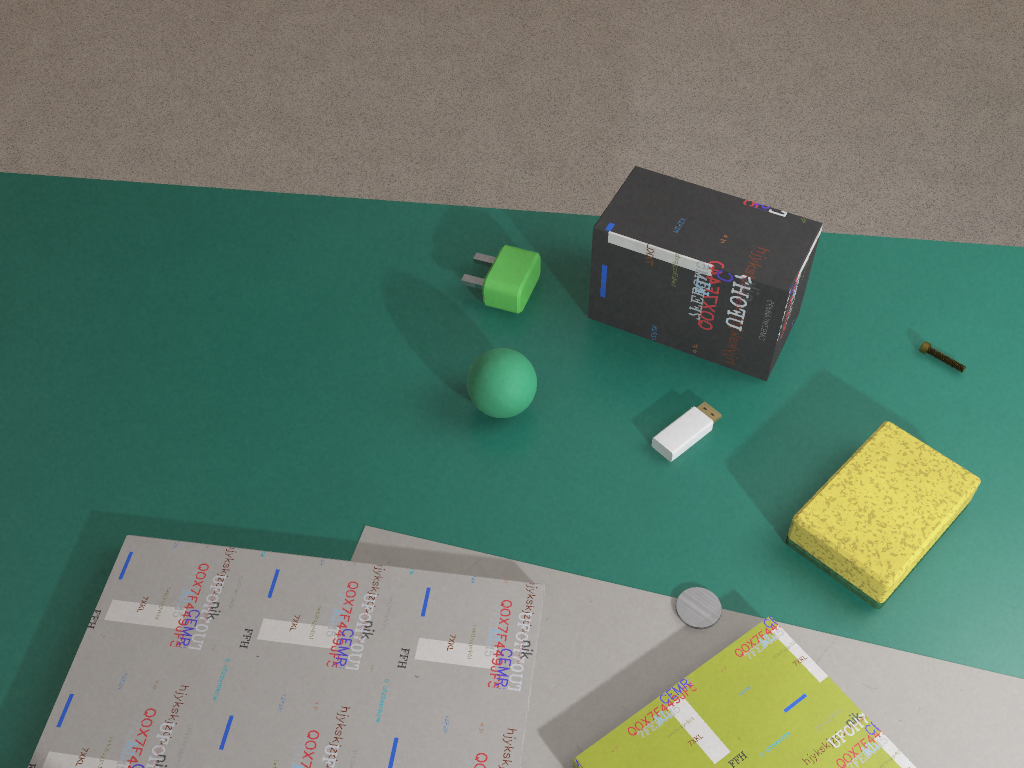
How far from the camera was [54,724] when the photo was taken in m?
0.55

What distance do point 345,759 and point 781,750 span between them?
0.21 meters

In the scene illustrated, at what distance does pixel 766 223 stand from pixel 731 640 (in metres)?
0.25

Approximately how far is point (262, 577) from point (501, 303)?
0.797ft

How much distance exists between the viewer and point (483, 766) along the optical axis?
53.0 centimetres

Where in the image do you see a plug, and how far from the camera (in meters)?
(685, 431), 0.661 meters

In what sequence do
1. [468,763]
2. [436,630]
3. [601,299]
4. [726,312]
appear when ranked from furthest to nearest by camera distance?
1. [601,299]
2. [726,312]
3. [436,630]
4. [468,763]

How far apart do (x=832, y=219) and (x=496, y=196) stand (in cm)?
56.9

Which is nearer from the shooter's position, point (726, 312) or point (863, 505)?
point (863, 505)

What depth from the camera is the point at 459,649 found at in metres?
0.57

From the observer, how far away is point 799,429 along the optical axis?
2.207ft

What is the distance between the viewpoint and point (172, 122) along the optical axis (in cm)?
204.9

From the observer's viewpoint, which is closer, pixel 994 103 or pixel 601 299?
pixel 601 299

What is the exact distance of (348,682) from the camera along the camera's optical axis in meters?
0.56

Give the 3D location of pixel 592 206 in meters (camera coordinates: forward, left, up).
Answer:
(1.882, -0.137, 0.303)

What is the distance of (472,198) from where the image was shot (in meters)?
1.90

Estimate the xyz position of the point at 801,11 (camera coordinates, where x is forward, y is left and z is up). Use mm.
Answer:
(2255, -592, 761)

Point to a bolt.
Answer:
(941, 356)

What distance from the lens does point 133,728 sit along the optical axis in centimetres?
54.5
